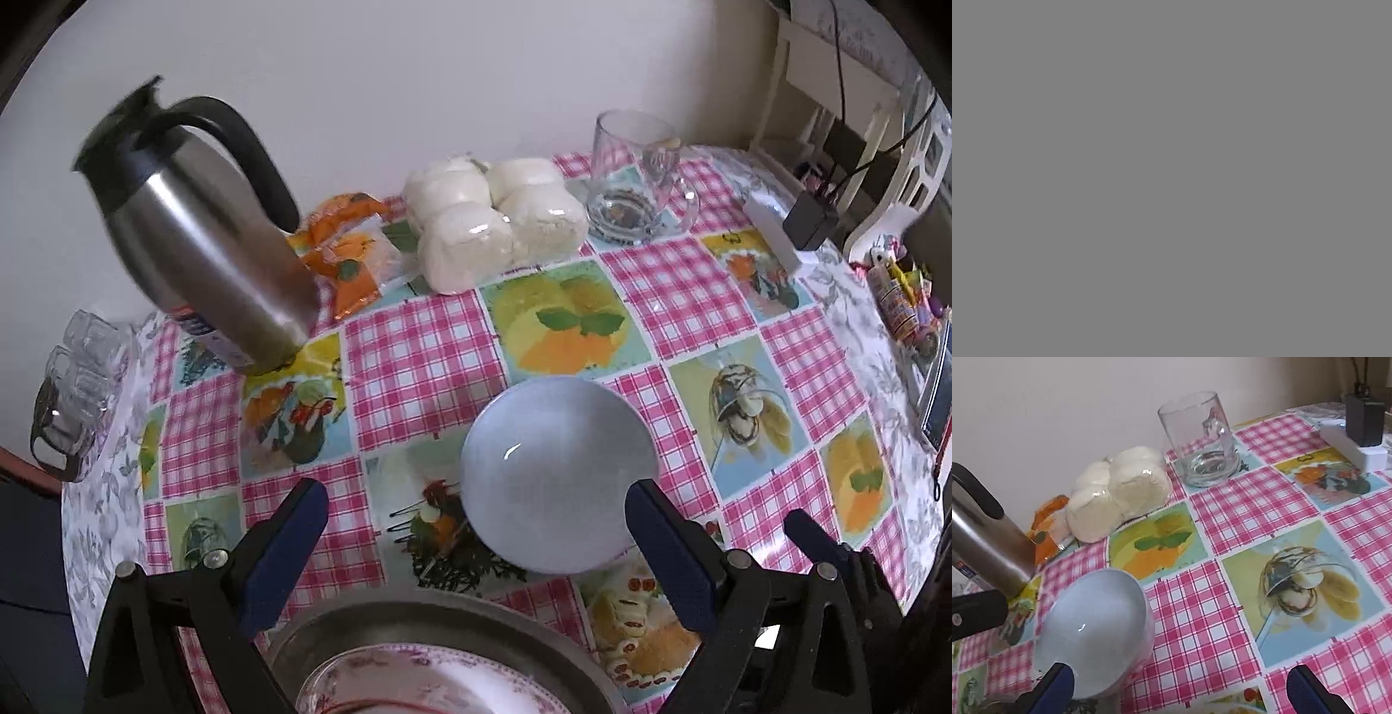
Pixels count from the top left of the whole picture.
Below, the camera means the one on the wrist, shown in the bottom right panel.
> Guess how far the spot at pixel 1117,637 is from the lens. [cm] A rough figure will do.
Roughly 21 cm from the viewpoint.
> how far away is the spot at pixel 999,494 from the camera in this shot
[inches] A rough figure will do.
Roughly 18 in.
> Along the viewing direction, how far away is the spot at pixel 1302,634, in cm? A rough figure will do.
17 cm.
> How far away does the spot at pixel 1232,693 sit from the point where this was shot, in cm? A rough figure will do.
16 cm.
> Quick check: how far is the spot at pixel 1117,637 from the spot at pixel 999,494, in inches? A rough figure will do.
Roughly 18 in.
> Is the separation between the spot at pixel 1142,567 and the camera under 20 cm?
No.
